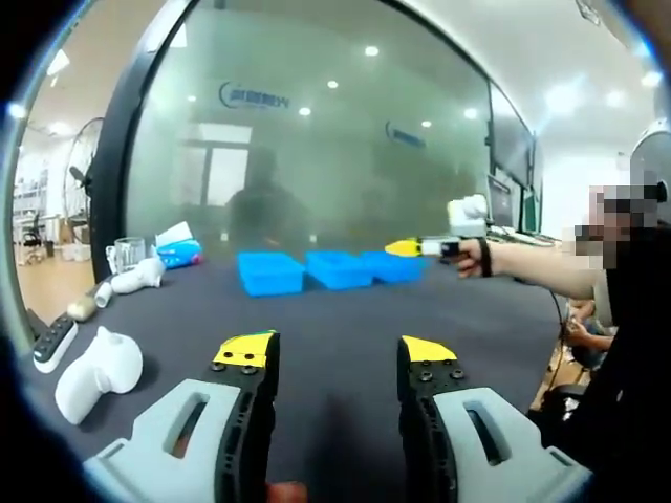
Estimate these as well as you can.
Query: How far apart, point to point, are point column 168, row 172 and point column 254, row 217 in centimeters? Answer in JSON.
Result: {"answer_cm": 33.3}
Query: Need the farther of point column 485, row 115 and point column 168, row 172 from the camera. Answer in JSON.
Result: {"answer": "point column 485, row 115"}
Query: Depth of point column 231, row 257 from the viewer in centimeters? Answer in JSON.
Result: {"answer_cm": 62.4}
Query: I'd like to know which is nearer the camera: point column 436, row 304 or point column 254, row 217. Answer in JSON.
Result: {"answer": "point column 436, row 304"}
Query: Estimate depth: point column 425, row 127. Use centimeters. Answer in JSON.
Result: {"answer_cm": 91.0}
